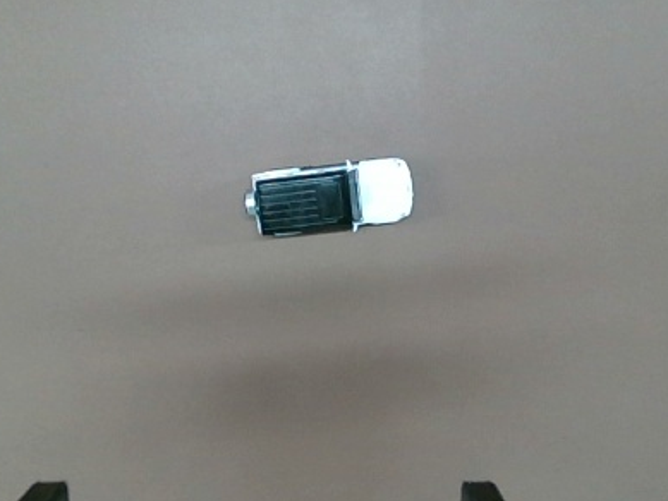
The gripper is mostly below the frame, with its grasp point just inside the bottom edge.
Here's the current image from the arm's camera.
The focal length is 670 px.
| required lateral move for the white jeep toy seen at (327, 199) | Right. |
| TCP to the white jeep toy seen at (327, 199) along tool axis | 0.362 m. |
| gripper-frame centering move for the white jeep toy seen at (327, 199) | Right 0.023 m; up 0.065 m. |
